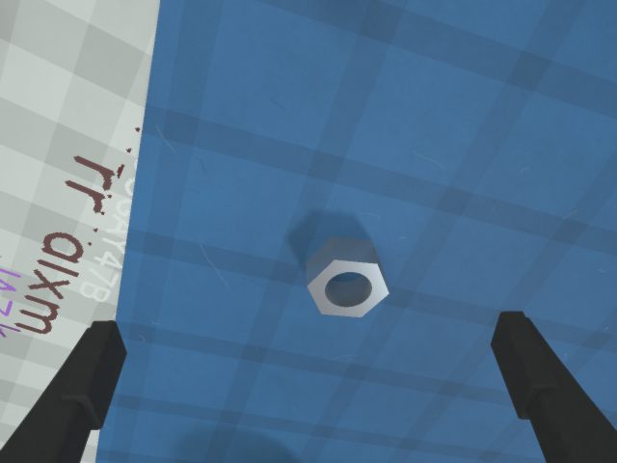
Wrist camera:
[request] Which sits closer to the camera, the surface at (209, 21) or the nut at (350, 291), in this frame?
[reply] The surface at (209, 21).
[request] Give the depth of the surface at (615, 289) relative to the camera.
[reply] Roughly 20.3 centimeters.
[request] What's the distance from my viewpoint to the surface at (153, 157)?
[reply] Roughly 16.1 centimeters.
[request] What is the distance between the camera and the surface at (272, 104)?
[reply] Roughly 15.2 centimeters.
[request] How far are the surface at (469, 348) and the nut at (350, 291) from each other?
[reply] Roughly 6.8 centimeters.
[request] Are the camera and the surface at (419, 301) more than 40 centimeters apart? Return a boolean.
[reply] False
